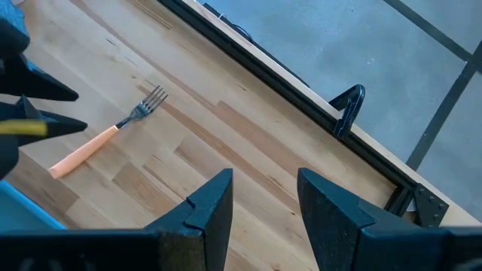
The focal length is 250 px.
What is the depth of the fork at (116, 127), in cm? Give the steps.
True size: about 20.2 cm
Opposite edges: (53, 176), (164, 92)
Size in the image = sqrt((164 - 53)^2 + (176 - 92)^2) = 139 px
Distance = focal length * true size / size in the image = 250 * 20.2 / 139 = 36.3 cm
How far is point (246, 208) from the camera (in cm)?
38.5
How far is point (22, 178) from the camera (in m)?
0.35
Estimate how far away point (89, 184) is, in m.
0.36
